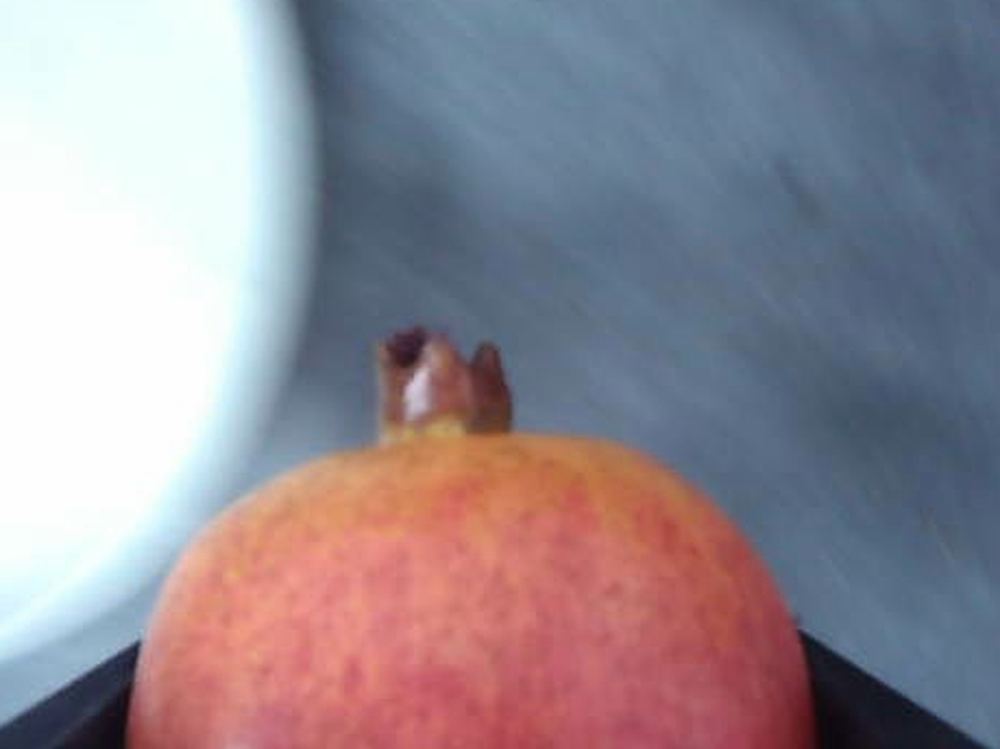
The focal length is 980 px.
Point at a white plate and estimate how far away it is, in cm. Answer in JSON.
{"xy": [35, 144], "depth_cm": 19.8}
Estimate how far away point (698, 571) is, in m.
0.10
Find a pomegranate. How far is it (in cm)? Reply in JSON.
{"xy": [471, 704], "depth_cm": 8.3}
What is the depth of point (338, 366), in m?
0.20
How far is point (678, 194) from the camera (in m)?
0.18
